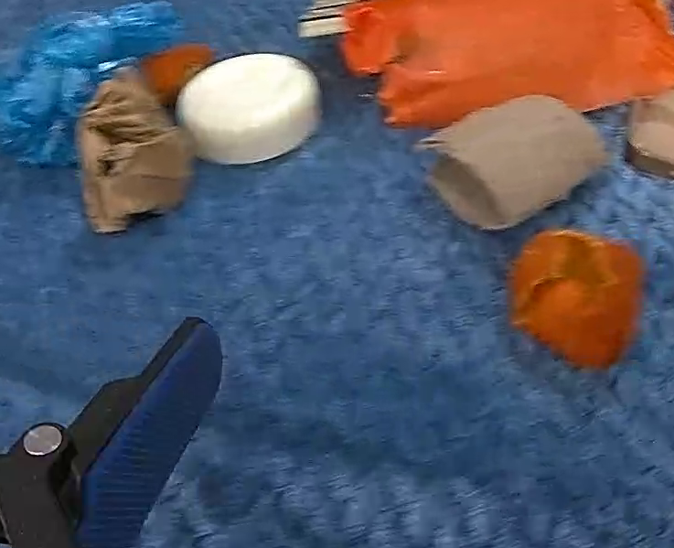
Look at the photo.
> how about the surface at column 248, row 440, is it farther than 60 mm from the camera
yes
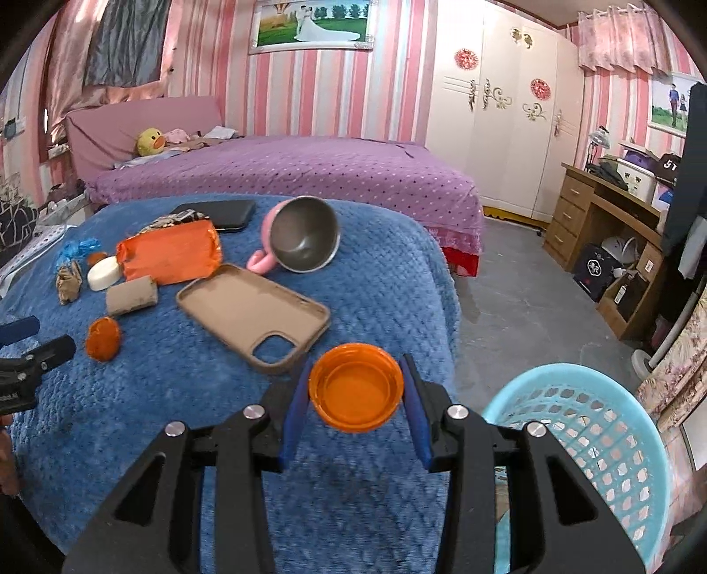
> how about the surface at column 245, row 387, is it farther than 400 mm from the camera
no
